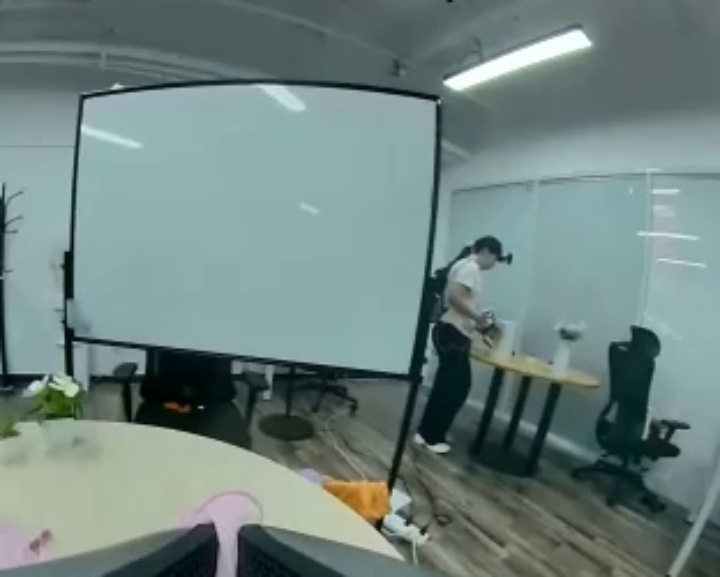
Which of pixel (54, 430) and pixel (35, 114) is at the front, depth-wise?
(a) pixel (35, 114) (b) pixel (54, 430)
(b) pixel (54, 430)

So how far away from us is pixel (199, 197) in this picture?
(a) 69.0cm (b) 100.1cm
(b) 100.1cm

Pixel (529, 444) — depth?
(a) 131.2cm (b) 293.9cm (c) 196.3cm (d) 440.0cm
(b) 293.9cm

I want to know how far pixel (204, 481) is from the camera.
(a) 48.7cm (b) 96.3cm
(a) 48.7cm

Check if pixel (155, 225) is closer to camera than pixel (522, 171).
(a) No (b) Yes
(b) Yes

